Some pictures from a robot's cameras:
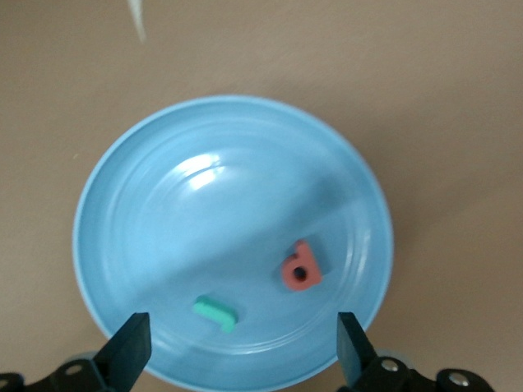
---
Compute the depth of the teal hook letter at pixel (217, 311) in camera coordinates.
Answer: approx. 22.1 cm
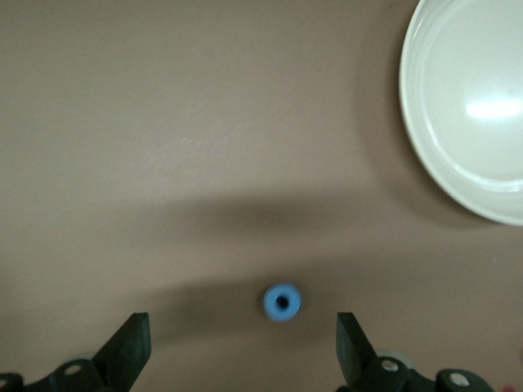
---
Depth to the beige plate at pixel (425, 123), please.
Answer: approx. 22.5 cm
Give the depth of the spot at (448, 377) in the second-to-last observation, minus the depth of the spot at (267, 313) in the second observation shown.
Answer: -12.9 cm
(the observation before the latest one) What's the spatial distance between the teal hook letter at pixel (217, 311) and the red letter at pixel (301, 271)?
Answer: approx. 6.5 cm
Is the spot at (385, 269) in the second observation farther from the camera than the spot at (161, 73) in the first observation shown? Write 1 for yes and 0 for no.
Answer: 1
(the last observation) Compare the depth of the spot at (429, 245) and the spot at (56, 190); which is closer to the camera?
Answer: the spot at (56, 190)
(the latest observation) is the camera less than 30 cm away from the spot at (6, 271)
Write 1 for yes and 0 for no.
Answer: 1
